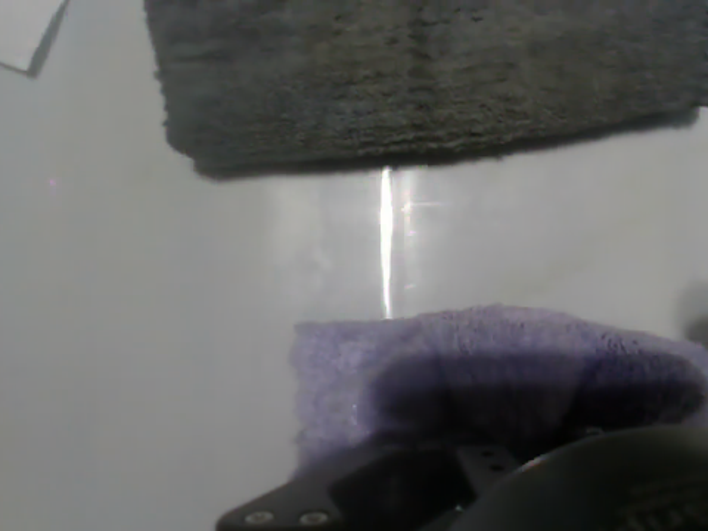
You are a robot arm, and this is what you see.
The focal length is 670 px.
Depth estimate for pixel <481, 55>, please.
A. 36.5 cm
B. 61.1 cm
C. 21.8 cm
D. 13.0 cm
C.
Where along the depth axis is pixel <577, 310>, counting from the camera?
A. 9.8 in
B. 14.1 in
A.
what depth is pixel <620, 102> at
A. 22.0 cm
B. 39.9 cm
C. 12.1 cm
A.
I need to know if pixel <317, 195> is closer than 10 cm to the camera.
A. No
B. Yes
A.
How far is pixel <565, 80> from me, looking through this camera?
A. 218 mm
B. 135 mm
A.
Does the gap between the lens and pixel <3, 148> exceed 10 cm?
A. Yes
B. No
A.
